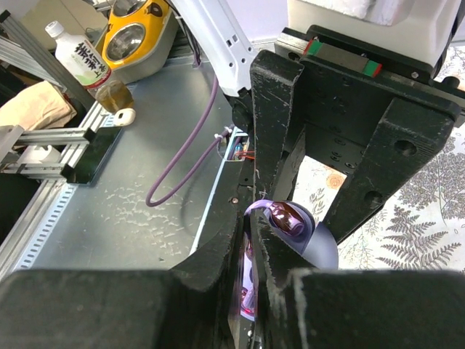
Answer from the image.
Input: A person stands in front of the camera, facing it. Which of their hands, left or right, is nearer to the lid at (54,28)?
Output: right
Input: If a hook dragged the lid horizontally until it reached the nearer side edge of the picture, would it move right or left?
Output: left
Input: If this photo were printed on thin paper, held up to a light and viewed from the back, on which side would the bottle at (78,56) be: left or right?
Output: right
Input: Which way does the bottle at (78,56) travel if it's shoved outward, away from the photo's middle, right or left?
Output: left
